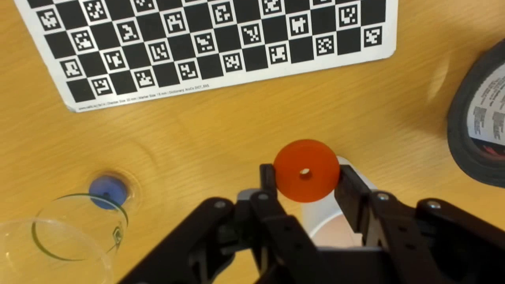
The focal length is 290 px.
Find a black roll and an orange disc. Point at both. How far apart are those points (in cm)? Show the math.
Black roll: at (457, 129), depth ≈ 25.4 cm
Orange disc: at (306, 156), depth ≈ 15.5 cm
Gap across the image ≈ 15.2 cm
Depth gap = 25.4 - 15.5 = 9.9 cm
Total distance = √(gap across the image² + depth gap²) = √(15.2² + 9.9²) = 18.1 cm
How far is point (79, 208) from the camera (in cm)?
24.7
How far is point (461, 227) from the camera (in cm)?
10.4
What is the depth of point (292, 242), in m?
0.09
